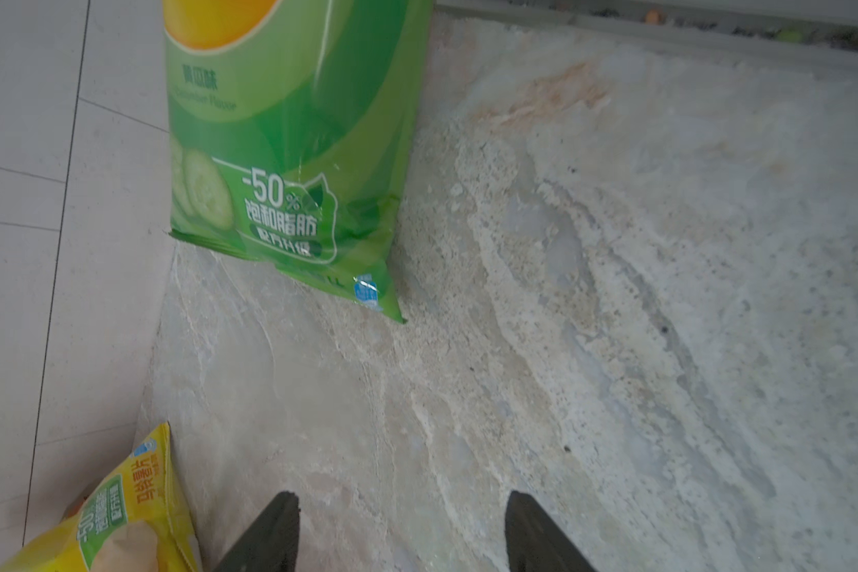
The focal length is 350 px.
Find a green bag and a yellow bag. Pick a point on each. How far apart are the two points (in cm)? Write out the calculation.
Green bag: at (294, 63), depth ≈ 12.2 cm
Yellow bag: at (120, 552), depth ≈ 25.5 cm
Gap in the image plane ≈ 30.3 cm
Depth gap = 25.5 - 12.2 = 13.3 cm
Straight-line distance = √(gap in the image plane² + depth gap²) = √(30.3² + 13.3²) = 33.1 cm
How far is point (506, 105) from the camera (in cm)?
15.5
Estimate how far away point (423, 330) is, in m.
0.18
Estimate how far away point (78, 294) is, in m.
0.30
